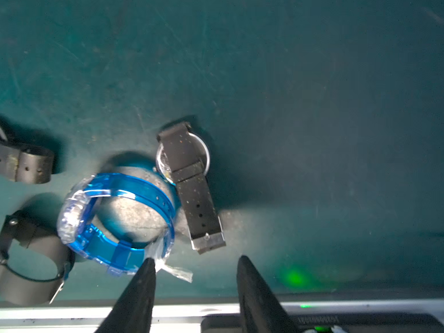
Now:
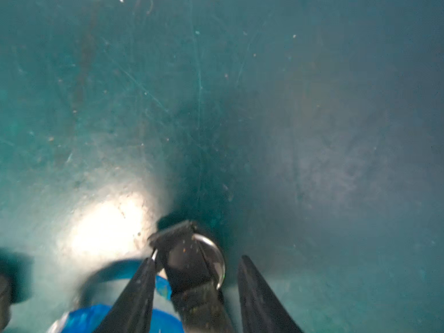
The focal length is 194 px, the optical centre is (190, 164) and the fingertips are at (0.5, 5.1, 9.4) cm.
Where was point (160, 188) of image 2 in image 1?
[168, 98]
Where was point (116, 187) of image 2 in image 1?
[136, 93]
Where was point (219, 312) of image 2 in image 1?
[203, 181]
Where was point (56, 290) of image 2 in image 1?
[85, 166]
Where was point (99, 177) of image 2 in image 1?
[126, 84]
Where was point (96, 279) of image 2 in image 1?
[114, 163]
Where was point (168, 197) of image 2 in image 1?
[173, 106]
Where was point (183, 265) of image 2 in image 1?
[180, 152]
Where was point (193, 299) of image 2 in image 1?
[186, 174]
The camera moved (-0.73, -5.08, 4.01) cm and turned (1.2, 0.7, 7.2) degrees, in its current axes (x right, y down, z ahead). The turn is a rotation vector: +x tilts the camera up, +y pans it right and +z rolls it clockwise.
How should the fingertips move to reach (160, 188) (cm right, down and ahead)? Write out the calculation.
Match in image 1: (168, 98)
Lens distortion: small, but non-square pixels can throw off triangulation
Depth by eye ≈ 10.1 cm
Right of the camera = (x - centre x) * depth / focal length = (160 - 190) * 10.1 / 194 = -1.6 cm
Down from the camera = (y - centre y) * depth / focal length = (188 - 164) * 10.1 / 194 = 1.2 cm
Offset = (right, down, depth) - fingertips = (-1.6, 1.2, 10.1) - (0.5, 5.1, 9.4) = (-2.1, -3.9, 0.7) cm
Is that point where the fingertips would close? no
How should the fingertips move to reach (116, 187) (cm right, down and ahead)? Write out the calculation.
Match in image 1: (136, 93)
Lens distortion: small, but non-square pixels can throw off triangulation
Depth by eye ≈ 10.0 cm
Right of the camera = (x - centre x) * depth / focal length = (116 - 190) * 10.0 / 194 = -3.8 cm
Down from the camera = (y - centre y) * depth / focal length = (187 - 164) * 10.0 / 194 = 1.2 cm
Offset = (right, down, depth) - fingertips = (-3.8, 1.2, 10.0) - (0.5, 5.1, 9.4) = (-4.3, -3.9, 0.6) cm
Is that point where the fingertips would close? no
